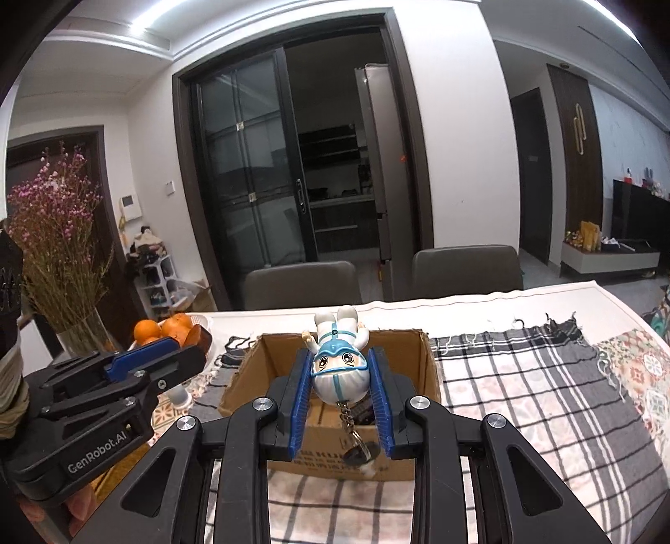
How far does the spot at (304, 301) sit from the cardboard box at (247, 377)?
A) 0.46m
B) 0.25m
C) 0.14m
D) 0.08m
Answer:
A) 0.46m
Identify whichever of the spot at (219, 256) and the cardboard box at (247, 377) lies farther from the camera.
A) the spot at (219, 256)
B) the cardboard box at (247, 377)
Answer:
A) the spot at (219, 256)
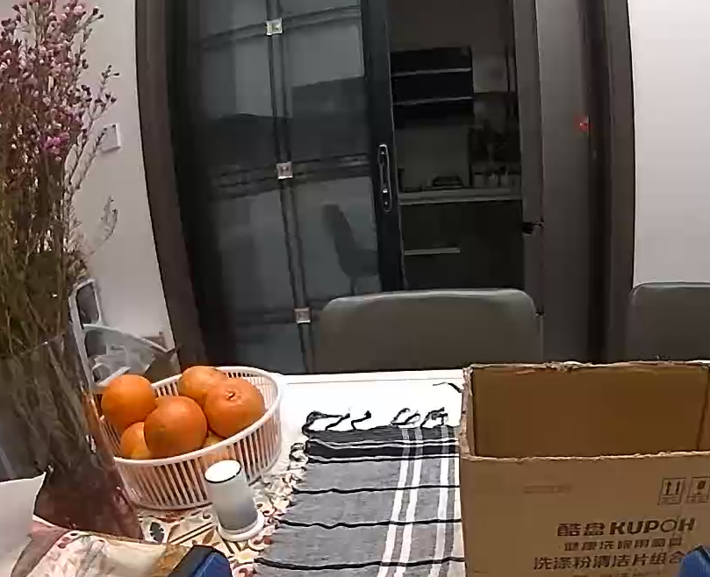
How far does the small white cylinder at (229, 498) sit from the open brown cardboard box at (615, 485)?
A) 0.17m
B) 0.08m
C) 0.77m
D) 0.36m
Answer:
D) 0.36m
Identify whichever of the small white cylinder at (229, 498) and the open brown cardboard box at (615, 485) lies farther from the camera.
A) the open brown cardboard box
B) the small white cylinder
Answer:
B) the small white cylinder
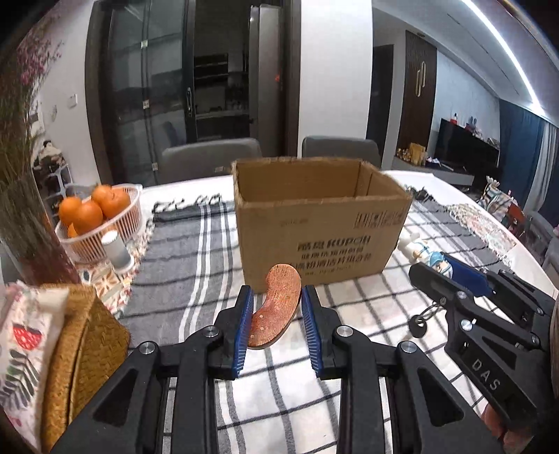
How far does the figurine at (427, 255) sit from the spot at (219, 403)?
A) 0.24m
B) 0.35m
Answer:
A) 0.24m
Identify whichever of the spot at (296, 204) and the figurine at (427, 255) lies farther from the camera.
A) the figurine at (427, 255)
B) the spot at (296, 204)
Answer:
B) the spot at (296, 204)
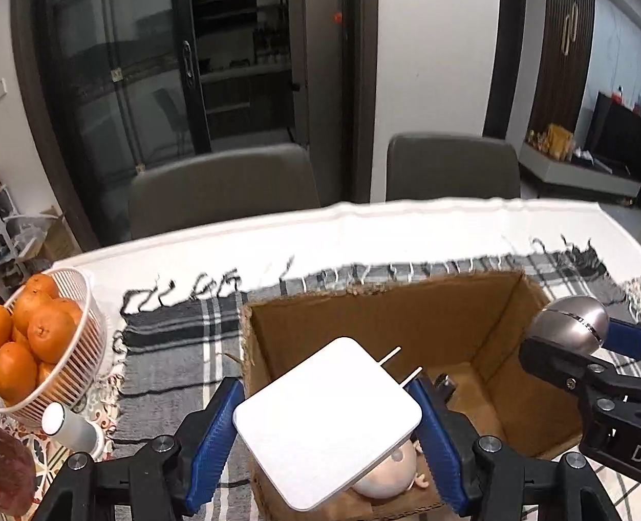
How far does the open cardboard box at (498, 308) sit from the table at (432, 221)?
A) 0.32m
B) 2.18m
C) 0.61m
D) 1.15m
Answer:
A) 0.32m
Identify whichever of the table at (432, 221) and the open cardboard box at (498, 308) lies farther from the camera.
A) the table
B) the open cardboard box
Answer:
A) the table
